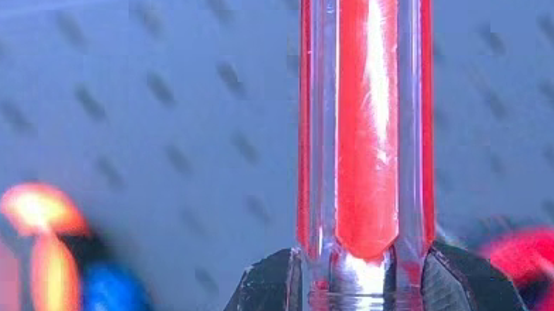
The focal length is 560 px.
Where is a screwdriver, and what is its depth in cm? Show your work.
Pixel: (366, 129)
Edge pixels: (298, 219), (434, 219)
Span in the image = 434 - 298 = 136 px
True span ≈ 2.5 cm
Distance = focal length × true span / span in the image = 560 × 2.5 / 136 = 10.3 cm
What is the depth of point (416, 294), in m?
0.098
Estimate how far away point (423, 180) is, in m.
0.101
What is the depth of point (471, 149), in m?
0.222
